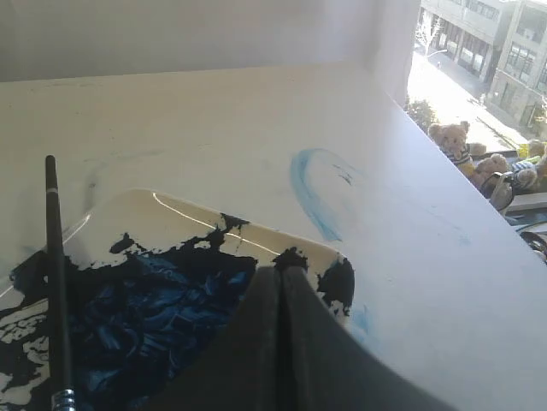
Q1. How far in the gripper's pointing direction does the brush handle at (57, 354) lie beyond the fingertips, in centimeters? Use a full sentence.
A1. Projected onto the approach axis, the distance from the fingertips to the brush handle at (57, 354) comes to 10.9 centimeters.

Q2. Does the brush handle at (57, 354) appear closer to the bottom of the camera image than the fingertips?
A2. Yes.

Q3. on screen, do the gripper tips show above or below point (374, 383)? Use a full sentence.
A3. In the picture, the gripper tips are above point (374, 383).

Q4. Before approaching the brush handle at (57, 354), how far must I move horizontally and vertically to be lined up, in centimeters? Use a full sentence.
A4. The in-plane displacement between the gripper axis and the brush handle at (57, 354) amounts to 13.2 centimeters to the left and 11.4 centimeters down.

